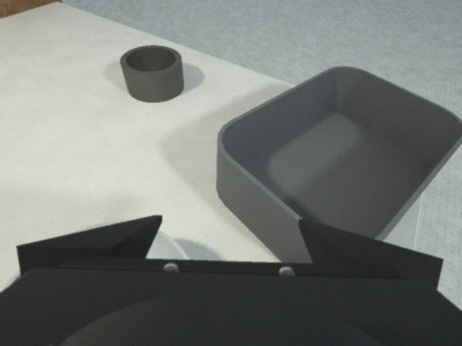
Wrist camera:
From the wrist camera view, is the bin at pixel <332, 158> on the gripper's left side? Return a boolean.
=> false
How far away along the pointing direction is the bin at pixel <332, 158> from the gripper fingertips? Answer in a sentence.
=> To be level with the bin at pixel <332, 158>, the gripper must still advance 219 mm.
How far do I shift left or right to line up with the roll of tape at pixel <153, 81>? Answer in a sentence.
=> Relative to the jaws, the side-to-side position of the roll of tape at pixel <153, 81> is 117 mm to the left.
